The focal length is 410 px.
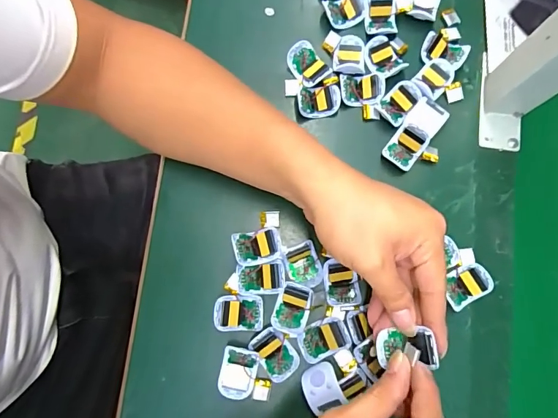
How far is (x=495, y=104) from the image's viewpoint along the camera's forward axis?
0.375 meters

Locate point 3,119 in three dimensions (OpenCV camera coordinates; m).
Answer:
(-0.809, -0.263, 1.214)

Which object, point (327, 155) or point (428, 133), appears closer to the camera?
point (327, 155)

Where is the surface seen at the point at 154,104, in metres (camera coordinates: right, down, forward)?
(-0.098, -0.082, 0.323)

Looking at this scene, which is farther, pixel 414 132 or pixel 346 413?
pixel 414 132

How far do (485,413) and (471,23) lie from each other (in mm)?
367

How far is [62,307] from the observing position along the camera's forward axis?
456 mm

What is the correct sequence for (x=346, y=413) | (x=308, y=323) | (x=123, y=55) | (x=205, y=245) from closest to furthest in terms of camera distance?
(x=346, y=413), (x=123, y=55), (x=308, y=323), (x=205, y=245)

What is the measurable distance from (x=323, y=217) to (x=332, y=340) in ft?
0.421

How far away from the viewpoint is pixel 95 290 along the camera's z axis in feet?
1.629

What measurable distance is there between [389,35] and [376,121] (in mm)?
87

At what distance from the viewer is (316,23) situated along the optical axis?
422 mm

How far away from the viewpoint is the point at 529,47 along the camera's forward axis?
1.036 feet

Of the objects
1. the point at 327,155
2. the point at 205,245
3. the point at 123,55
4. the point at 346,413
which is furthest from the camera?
the point at 205,245

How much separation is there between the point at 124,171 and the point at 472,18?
1.460 feet

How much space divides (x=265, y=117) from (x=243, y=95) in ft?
0.101

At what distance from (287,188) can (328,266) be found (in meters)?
0.096

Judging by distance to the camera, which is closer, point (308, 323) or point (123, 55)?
point (123, 55)

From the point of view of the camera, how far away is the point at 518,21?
407 mm

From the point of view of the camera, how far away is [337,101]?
38.5 centimetres

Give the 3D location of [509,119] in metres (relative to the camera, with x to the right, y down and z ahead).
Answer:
(0.220, -0.086, 0.386)

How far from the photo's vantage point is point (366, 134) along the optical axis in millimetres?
401

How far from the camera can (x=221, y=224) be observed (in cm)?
40.2
